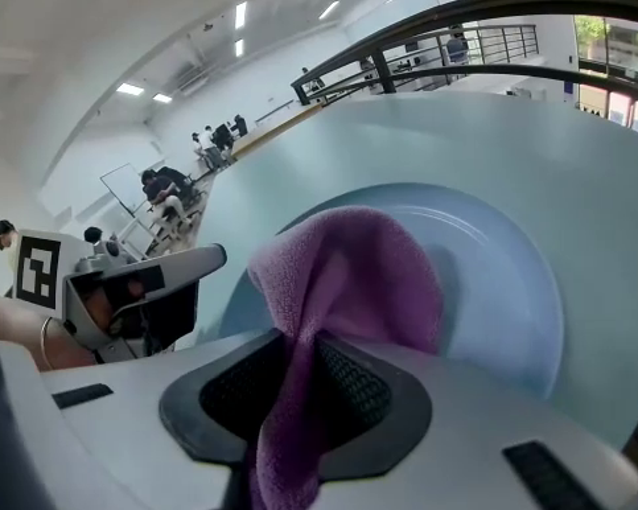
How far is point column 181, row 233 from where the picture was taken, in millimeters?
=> approx. 3470 mm
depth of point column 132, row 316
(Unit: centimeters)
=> approx. 13.9 cm
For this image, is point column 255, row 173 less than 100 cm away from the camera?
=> yes
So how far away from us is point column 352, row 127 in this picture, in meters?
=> approx. 0.517 m
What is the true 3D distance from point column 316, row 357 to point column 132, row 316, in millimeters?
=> approx. 173 mm
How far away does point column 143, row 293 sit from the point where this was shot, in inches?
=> approx. 5.2 in
